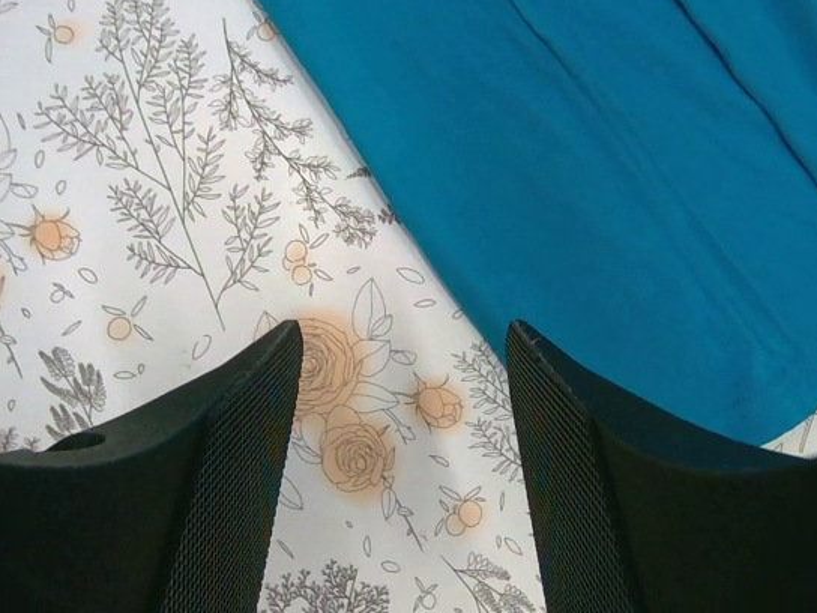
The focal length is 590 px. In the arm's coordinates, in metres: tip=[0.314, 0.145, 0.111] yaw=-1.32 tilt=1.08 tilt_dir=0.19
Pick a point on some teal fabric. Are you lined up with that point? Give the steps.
Teal fabric: at (611, 101)
Where the gripper would land, going straight down: (376, 353)
Gap right in the picture ≈ 0.107 m
Gap up in the picture ≈ 0.116 m
Picture right, in the arm's axes = (cos(yaw), sin(yaw)) = (cos(-1.32), sin(-1.32)) = (0.248, -0.969)
Picture up, in the arm's axes = (-sin(yaw), cos(yaw)) = (0.969, 0.248)
Move = gap right × picture right + gap up × picture up = 0.107 × (0.248, -0.969) + 0.116 × (0.969, 0.248) = (0.139, -0.075) m
Target = tip + move = (0.314, 0.145) + (0.139, -0.075) = (0.453, 0.070) m
Distance to move = √(0.139² + (-0.075)²) = 0.158 m
Lined up (within 0.02 m)? 0.158 ≥ 0.02, so no
